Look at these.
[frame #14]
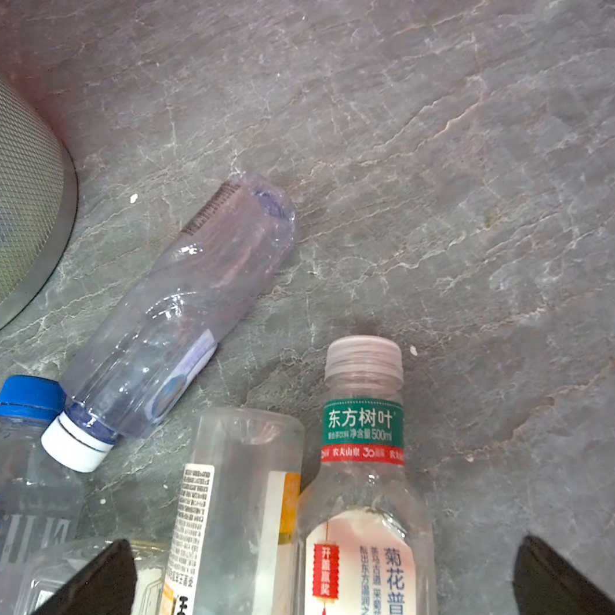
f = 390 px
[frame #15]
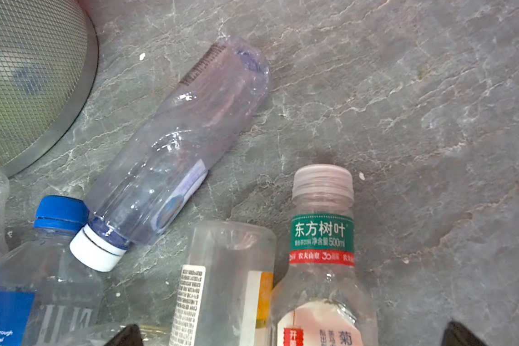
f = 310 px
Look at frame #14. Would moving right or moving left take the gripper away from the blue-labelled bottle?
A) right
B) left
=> A
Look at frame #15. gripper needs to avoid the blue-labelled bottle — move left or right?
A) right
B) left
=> A
